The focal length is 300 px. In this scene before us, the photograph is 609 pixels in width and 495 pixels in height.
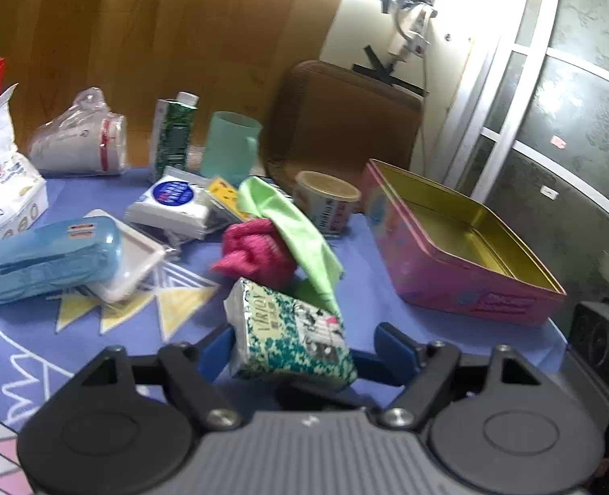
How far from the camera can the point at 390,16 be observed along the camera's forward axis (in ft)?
1.532

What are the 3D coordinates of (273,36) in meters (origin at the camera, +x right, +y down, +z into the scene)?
(-0.054, -0.367, 0.424)

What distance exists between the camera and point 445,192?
0.556 meters

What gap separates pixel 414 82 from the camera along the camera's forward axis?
1.937 feet

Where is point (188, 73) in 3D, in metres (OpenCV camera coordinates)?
(-0.193, -0.290, 0.409)

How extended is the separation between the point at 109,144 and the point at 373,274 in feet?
1.250

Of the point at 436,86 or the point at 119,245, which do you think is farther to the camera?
the point at 436,86

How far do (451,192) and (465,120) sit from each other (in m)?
0.280

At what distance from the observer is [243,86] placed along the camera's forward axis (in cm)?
46.6

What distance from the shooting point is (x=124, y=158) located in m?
0.366

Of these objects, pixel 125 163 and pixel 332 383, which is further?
pixel 125 163

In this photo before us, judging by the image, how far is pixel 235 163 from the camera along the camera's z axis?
0.422 m

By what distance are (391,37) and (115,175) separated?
1.894 feet

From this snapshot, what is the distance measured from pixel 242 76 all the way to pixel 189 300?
41.1 cm

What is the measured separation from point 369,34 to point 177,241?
1.763 feet

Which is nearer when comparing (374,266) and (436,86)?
(374,266)

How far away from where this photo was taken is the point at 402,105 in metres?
0.581

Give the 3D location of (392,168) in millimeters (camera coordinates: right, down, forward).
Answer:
(163, -148, 527)

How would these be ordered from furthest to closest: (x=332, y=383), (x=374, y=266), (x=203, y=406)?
(x=374, y=266) > (x=332, y=383) > (x=203, y=406)

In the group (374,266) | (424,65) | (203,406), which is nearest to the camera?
(203,406)

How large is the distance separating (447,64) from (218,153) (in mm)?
607

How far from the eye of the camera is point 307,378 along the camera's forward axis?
0.137 metres

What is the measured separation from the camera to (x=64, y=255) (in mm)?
162
